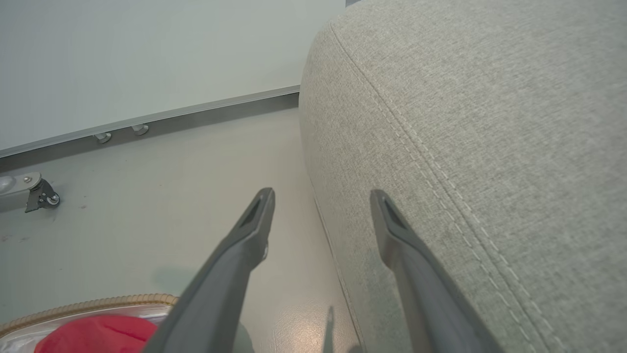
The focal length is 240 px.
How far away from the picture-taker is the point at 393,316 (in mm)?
149

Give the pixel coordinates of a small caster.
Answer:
(42,196)

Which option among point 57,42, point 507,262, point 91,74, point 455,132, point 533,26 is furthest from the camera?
point 91,74

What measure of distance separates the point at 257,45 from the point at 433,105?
48.4 cm

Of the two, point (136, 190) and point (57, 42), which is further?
point (136, 190)

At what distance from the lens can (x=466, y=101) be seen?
5.45 inches

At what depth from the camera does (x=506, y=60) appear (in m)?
0.143

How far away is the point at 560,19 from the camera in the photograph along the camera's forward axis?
0.516ft

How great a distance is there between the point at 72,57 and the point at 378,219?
65.5 centimetres

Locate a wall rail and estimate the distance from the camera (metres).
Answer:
(196, 109), 0.601 metres

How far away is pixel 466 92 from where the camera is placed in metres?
0.141

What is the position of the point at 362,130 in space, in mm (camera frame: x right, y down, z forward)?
(37, -34, 178)

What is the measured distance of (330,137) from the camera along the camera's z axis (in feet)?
0.717

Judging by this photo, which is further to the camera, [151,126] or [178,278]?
[151,126]

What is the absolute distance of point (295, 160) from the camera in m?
0.571

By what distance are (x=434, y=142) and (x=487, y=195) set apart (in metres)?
0.040

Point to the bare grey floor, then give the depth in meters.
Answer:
[147,220], 0.501 meters

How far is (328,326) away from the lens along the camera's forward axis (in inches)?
14.62

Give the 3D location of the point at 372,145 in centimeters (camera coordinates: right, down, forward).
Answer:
(4.1, -2.1, 16.8)

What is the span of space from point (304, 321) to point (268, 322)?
5.7cm
